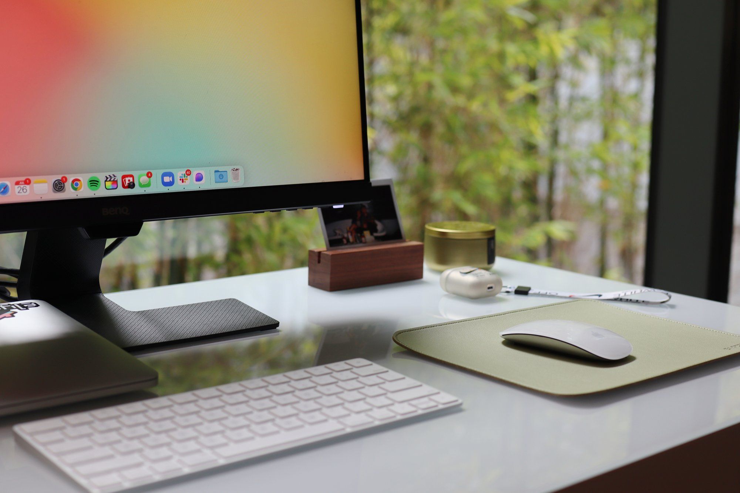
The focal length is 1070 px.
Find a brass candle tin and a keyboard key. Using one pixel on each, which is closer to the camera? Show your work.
Brass candle tin: pixel (459, 244), depth ≈ 113.0 cm
Keyboard key: pixel (279, 439), depth ≈ 70.5 cm
Compare the depths: 70.5 < 113.0
Answer: keyboard key
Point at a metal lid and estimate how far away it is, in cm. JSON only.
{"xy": [459, 229], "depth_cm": 113.9}
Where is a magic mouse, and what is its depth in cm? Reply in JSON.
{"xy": [569, 339], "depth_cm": 83.0}
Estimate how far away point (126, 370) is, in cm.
78.4
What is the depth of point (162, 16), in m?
0.852
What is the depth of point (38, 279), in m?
0.934
